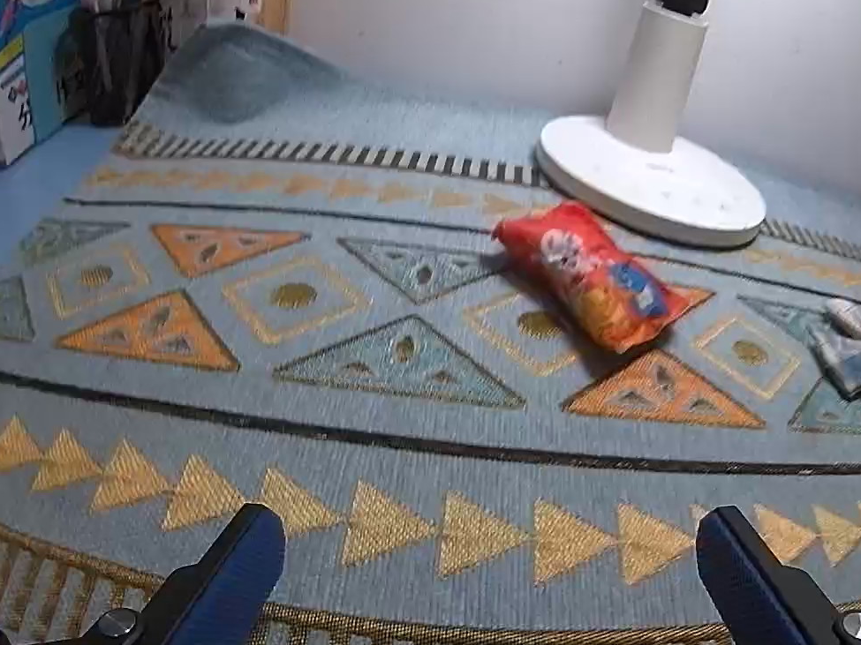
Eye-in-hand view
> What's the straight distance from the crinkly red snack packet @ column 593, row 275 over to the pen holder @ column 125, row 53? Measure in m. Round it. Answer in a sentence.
The 3D distance between the crinkly red snack packet @ column 593, row 275 and the pen holder @ column 125, row 53 comes to 0.36 m.
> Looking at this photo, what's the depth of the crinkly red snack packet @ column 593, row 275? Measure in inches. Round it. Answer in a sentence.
Along the camera's viewing axis, the crinkly red snack packet @ column 593, row 275 is 8 in out.
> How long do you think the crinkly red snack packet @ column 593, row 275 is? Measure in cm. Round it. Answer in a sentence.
The real-world length of the crinkly red snack packet @ column 593, row 275 comes to approximately 7 cm.
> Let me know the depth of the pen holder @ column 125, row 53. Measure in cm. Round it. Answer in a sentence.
The distance between the lens and the pen holder @ column 125, row 53 is 28 cm.
